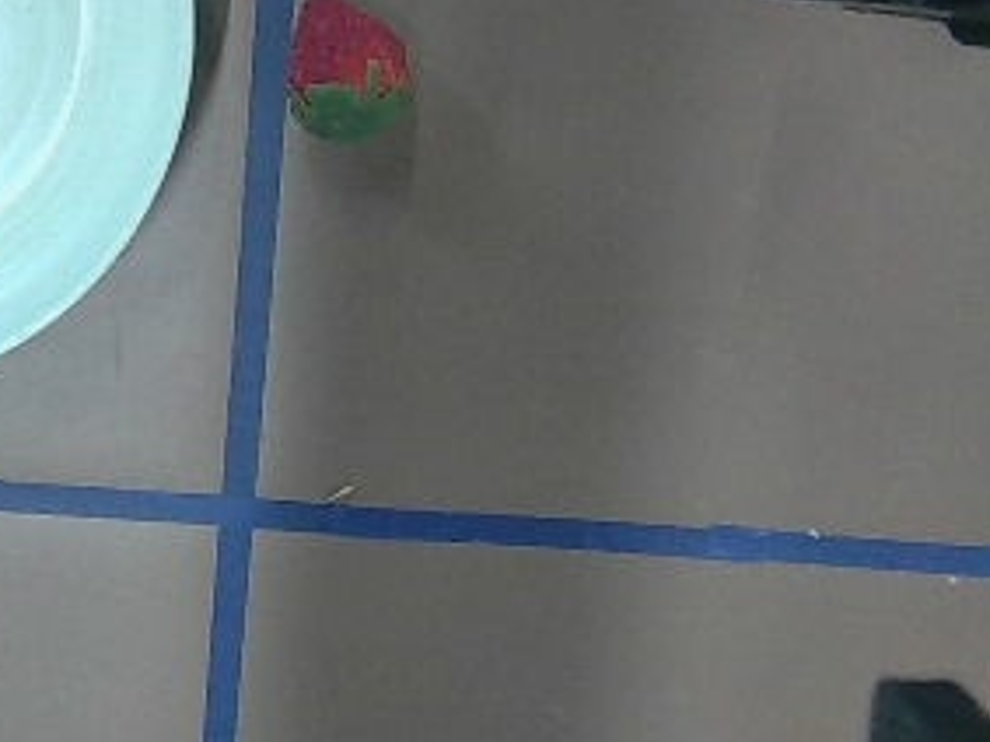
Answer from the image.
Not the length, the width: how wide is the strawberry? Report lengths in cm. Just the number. 2.9
